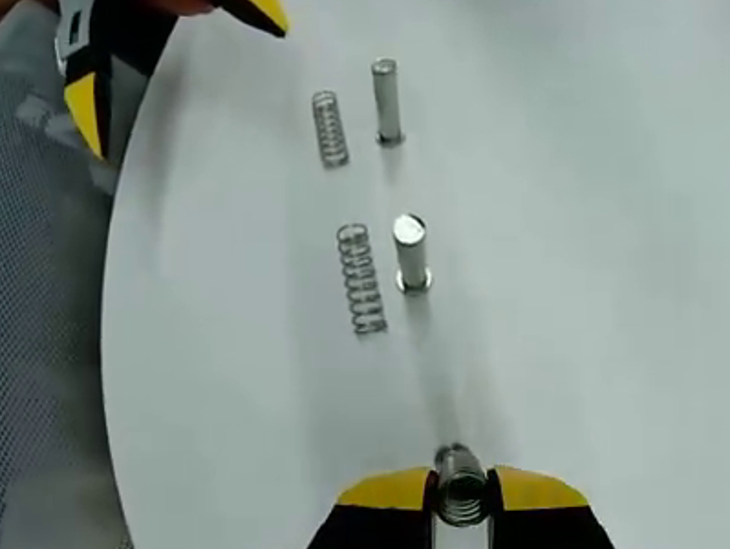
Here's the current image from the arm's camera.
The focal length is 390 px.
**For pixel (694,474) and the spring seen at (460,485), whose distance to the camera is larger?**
Pixel (694,474) lies farther out.

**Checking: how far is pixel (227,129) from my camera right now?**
About 0.241 meters.

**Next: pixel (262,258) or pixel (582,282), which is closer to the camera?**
pixel (582,282)

